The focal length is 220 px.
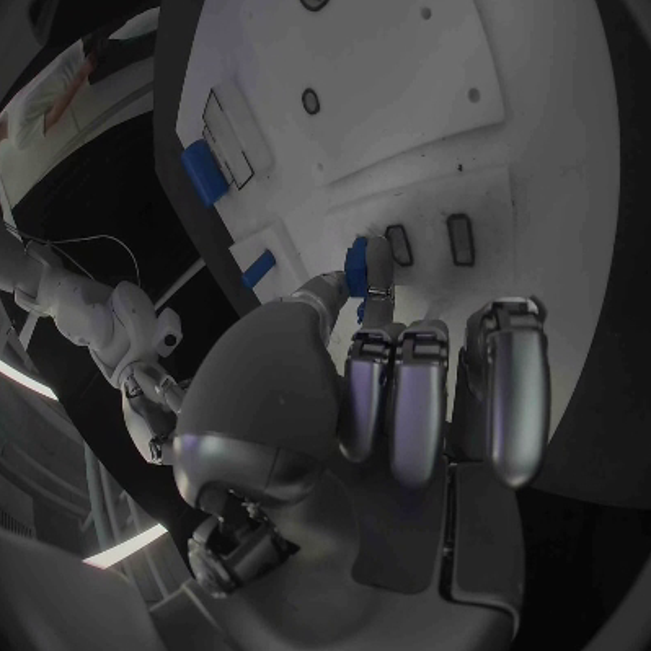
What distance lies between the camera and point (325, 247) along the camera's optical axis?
0.185 metres

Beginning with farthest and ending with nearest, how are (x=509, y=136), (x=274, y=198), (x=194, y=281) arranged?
(x=194, y=281)
(x=274, y=198)
(x=509, y=136)

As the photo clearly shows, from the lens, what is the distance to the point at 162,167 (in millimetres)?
395

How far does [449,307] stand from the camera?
13.5 centimetres

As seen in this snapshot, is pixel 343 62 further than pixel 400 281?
No

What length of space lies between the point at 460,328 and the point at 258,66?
0.206 m

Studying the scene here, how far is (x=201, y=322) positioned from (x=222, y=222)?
4.763 ft

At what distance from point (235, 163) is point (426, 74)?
159mm

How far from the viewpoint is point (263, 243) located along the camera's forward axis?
9.11 inches

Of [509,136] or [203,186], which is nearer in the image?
[509,136]

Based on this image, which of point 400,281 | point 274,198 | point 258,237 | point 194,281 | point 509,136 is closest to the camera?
point 509,136

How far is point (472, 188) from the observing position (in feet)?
0.249

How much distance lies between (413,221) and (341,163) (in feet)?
0.160

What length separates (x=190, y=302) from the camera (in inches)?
57.60

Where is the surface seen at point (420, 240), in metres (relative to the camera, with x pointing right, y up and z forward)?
(0.052, 0.037, 0.112)

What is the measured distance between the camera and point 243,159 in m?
0.149

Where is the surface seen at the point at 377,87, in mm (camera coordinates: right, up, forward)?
(23, 84, 74)

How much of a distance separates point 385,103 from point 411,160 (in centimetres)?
2.8

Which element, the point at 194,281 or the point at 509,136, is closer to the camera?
the point at 509,136

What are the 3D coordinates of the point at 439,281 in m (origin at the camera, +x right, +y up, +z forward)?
(0.068, 0.020, 0.120)

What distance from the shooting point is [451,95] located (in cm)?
5.8

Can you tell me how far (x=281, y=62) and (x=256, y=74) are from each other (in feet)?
0.129

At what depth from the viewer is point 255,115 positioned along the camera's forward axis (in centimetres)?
13.9
